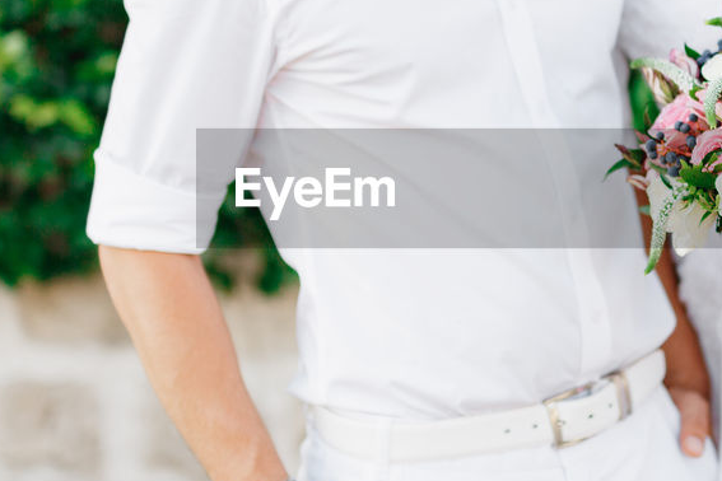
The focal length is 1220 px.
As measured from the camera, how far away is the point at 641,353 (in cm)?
198

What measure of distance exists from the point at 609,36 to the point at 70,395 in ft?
7.62

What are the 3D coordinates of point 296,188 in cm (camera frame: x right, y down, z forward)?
(-10, -8, 189)

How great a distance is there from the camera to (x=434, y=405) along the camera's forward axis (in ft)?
6.07

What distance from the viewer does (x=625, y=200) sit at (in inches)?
80.1

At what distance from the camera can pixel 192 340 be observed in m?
1.87

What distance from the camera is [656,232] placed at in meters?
1.74

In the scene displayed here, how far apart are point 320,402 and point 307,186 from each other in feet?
1.12

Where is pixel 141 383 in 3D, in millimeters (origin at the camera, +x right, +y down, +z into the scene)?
(-651, 426, 3712)

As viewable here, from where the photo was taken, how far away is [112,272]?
6.15 ft

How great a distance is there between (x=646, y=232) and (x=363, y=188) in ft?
2.07

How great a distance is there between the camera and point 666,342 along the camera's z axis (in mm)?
2247

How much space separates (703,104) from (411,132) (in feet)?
1.42

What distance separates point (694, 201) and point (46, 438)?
2.61 m

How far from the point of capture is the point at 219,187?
1.87 meters

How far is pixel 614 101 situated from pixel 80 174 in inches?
76.5

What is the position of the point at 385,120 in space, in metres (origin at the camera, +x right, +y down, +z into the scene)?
(0.04, -0.18, 1.81)

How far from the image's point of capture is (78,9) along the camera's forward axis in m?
3.37
